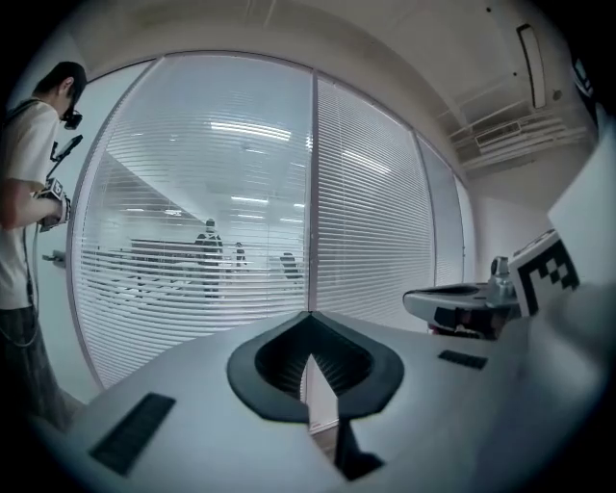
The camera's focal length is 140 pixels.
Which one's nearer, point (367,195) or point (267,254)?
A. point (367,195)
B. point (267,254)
B. point (267,254)
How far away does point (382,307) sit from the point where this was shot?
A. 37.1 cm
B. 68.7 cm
B. 68.7 cm
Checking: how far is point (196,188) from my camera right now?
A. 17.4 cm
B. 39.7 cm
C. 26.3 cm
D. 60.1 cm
B. 39.7 cm
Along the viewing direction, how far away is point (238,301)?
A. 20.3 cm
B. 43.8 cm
B. 43.8 cm
